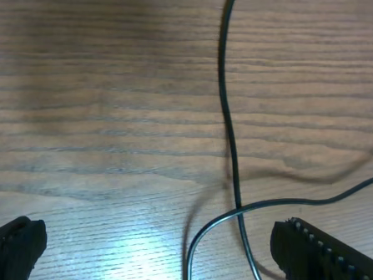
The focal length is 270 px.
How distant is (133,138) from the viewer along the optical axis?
0.198 m

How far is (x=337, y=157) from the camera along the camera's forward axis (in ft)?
0.842

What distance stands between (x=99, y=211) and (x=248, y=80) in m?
0.154

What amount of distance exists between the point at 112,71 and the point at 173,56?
47 mm

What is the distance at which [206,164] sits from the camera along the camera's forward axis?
0.217 meters

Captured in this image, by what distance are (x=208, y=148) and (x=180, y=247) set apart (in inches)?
3.22

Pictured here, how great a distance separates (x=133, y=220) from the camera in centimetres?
20.2

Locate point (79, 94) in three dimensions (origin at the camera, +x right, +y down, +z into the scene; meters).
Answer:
(-0.075, -0.032, 0.184)

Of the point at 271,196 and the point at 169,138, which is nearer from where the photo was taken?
the point at 169,138

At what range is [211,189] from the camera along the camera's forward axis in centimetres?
22.0

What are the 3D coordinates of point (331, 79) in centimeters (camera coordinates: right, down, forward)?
(12.6, -5.3, 24.8)

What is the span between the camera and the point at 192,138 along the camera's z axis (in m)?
0.212

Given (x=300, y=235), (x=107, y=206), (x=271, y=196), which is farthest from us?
(x=271, y=196)

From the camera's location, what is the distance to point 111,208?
19.6 centimetres

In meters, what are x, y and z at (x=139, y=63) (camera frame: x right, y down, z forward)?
(-0.034, -0.055, 0.195)

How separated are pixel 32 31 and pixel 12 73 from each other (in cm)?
3.1

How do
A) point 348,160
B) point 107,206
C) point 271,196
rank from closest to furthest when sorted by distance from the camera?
point 107,206 < point 271,196 < point 348,160

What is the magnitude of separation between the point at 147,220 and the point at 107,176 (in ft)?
0.149

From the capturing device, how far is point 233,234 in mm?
230

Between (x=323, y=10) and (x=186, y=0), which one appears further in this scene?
(x=323, y=10)

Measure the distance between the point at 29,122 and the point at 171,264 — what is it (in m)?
0.151

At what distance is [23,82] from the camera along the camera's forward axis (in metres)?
0.171

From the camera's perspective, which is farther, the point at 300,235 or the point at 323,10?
the point at 323,10
